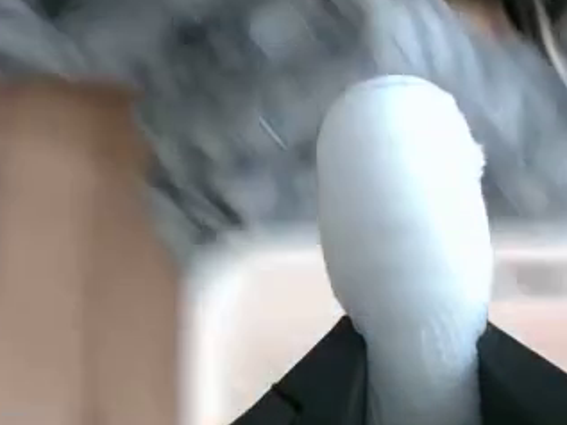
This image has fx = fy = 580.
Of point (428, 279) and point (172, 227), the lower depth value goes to point (428, 279).
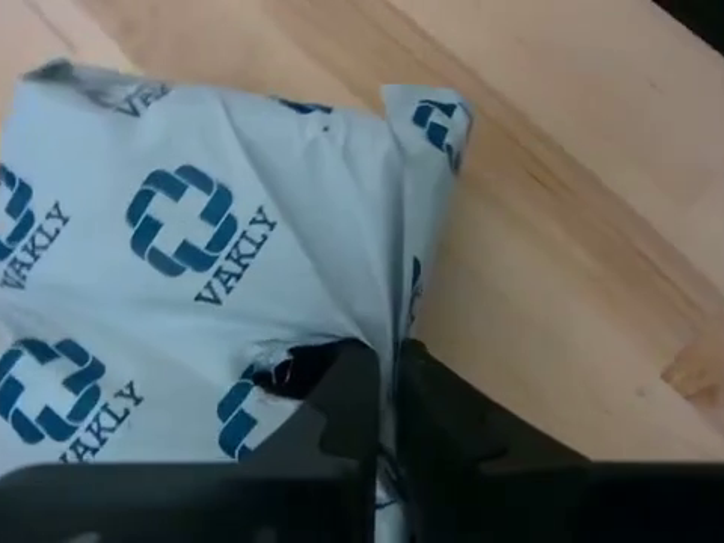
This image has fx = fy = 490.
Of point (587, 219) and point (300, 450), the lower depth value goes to point (300, 450).
